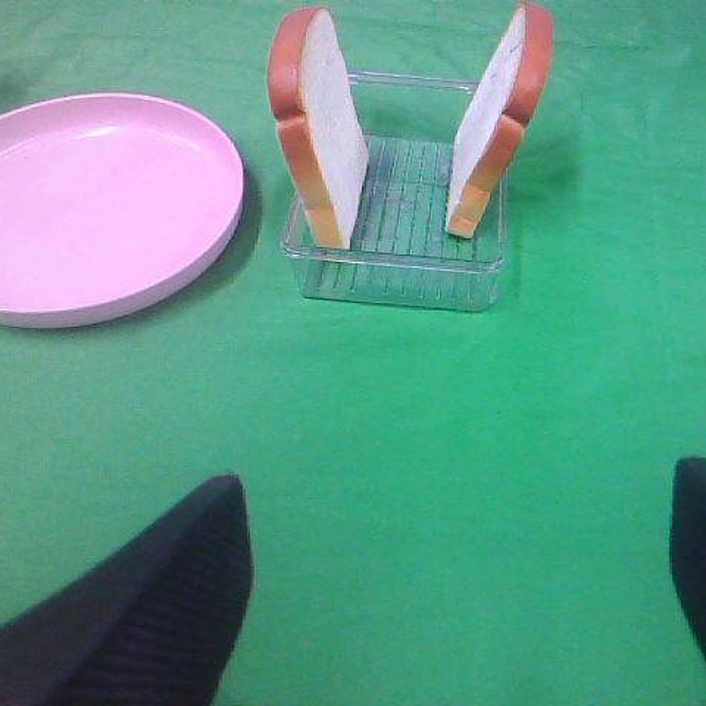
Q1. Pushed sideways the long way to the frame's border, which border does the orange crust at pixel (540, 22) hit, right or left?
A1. Left

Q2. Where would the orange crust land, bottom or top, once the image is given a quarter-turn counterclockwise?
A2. Top

